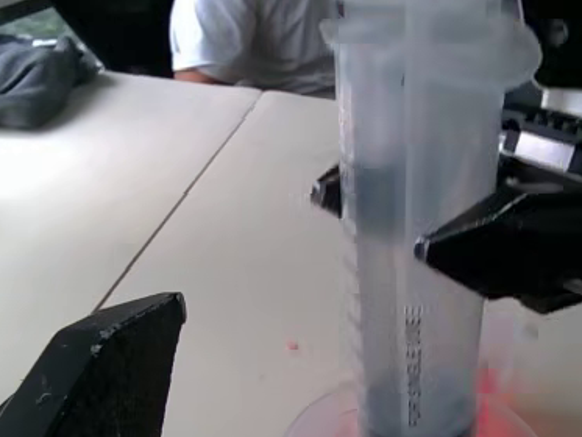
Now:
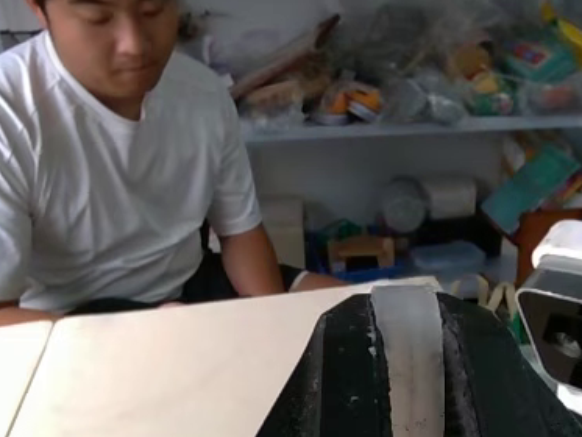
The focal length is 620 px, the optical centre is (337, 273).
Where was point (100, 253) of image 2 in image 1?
[303, 65]
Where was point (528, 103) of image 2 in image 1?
out of view
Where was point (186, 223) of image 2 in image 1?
hidden
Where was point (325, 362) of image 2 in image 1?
on the gripper
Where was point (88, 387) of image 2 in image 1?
[280, 133]
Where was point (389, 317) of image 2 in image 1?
moved
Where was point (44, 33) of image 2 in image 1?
out of view
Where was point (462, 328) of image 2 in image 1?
on the gripper
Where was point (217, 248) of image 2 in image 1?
hidden
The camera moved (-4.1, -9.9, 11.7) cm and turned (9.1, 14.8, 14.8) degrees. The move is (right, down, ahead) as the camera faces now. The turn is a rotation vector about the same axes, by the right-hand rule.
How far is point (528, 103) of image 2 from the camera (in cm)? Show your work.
Same point in image 1: out of view, so can't triangulate
Estimated depth ~ 153.2 cm
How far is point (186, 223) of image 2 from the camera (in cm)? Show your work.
Same point in image 1: hidden, so can't triangulate
Estimated depth ~ 99.3 cm
